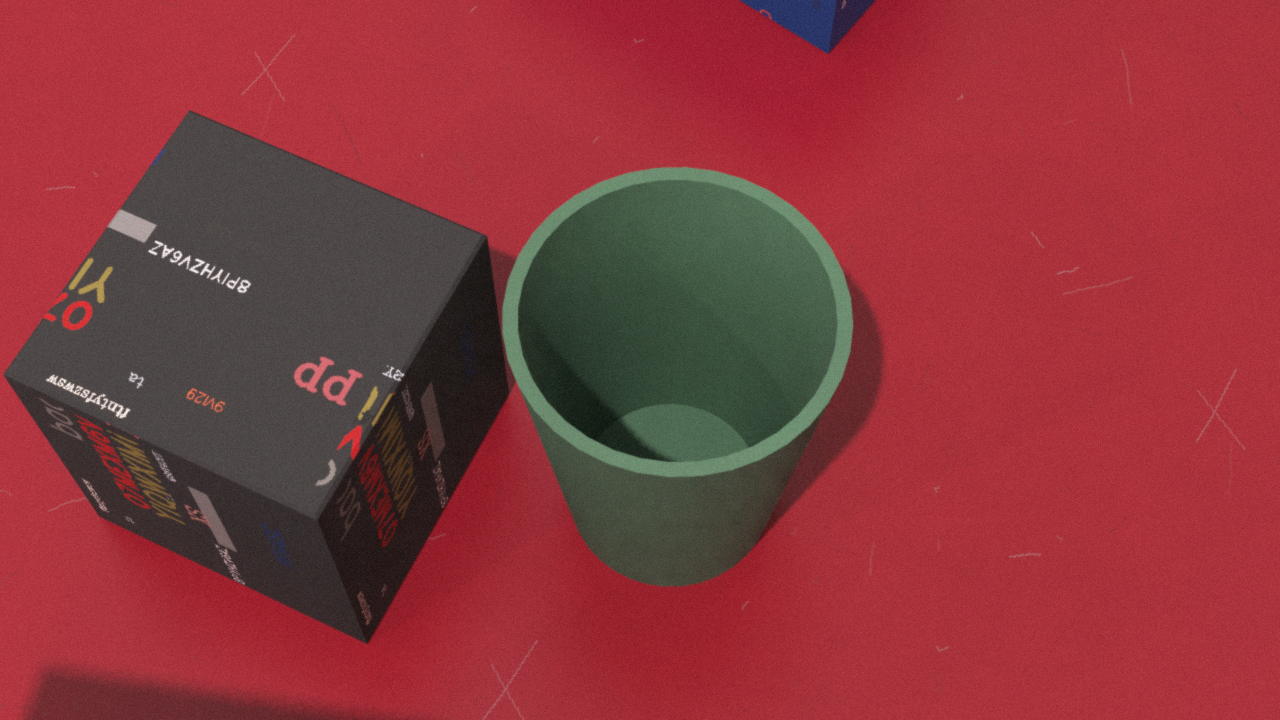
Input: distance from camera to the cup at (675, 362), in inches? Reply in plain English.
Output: Close to 17.1 inches.
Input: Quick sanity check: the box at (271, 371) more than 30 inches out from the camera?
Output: Nope.
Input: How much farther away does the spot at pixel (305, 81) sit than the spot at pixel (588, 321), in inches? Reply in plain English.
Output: Depth difference is 3.5 inches.
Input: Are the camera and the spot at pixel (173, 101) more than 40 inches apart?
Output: Nope.
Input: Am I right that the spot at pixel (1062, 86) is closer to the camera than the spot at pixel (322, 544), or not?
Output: Nope.
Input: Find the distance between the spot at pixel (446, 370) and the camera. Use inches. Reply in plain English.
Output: Estimated at 15.7 inches.
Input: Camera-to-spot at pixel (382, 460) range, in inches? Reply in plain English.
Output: About 15.0 inches from the camera.
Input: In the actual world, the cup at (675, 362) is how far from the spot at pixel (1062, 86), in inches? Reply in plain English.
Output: Straight line: 5.5 inches.
